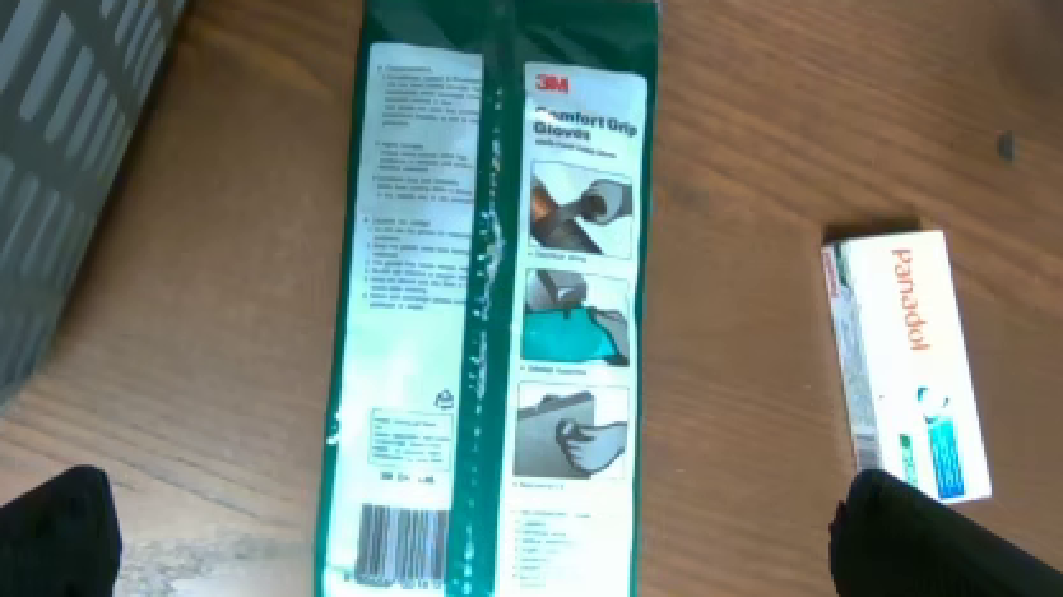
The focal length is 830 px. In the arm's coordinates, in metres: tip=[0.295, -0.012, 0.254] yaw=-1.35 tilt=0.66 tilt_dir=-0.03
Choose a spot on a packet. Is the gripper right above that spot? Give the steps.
Packet: pixel (477, 516)
Spot straight below the gripper: (348, 416)
Offset right in the image ~ 0.053 m
Offset up in the image ~ -0.039 m
Image right, in the arm's axes = (cos(yaw), sin(yaw)) = (cos(-1.35), sin(-1.35)) = (0.219, -0.976)
Image up, in the arm's axes = (-sin(yaw), cos(yaw)) = (0.976, 0.219)
Move = offset right * image right + offset up * image up = 0.053 * (0.219, -0.976) + (-0.039) * (0.976, 0.219) = (-0.026, -0.060) m
Goal = tip + move = (0.295, -0.012) + (-0.026, -0.060) = (0.269, -0.072) m
Length of the move = sqrt((-0.026)**2 + (-0.060)**2) = 0.065 m
Lined up (within 0.02 m)? 0.065 >= 0.02, so no
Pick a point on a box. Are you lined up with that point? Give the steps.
Box: pixel (903, 353)
Spot straight below the gripper: (348, 416)
Offset right in the image ~ 0.246 m
Offset up in the image ~ 0.028 m
Image right, in the arm's axes = (cos(yaw), sin(yaw)) = (cos(-1.35), sin(-1.35)) = (0.219, -0.976)
Image up, in the arm's axes = (-sin(yaw), cos(yaw)) = (0.976, 0.219)
Move = offset right * image right + offset up * image up = 0.246 * (0.219, -0.976) + 0.028 * (0.976, 0.219) = (0.081, -0.234) m
Goal = tip + move = (0.295, -0.012) + (0.081, -0.234) = (0.376, -0.246) m
Length of the move = sqrt(0.081**2 + (-0.234)**2) = 0.248 m
Lined up (within 0.02 m)? 0.248 >= 0.02, so no
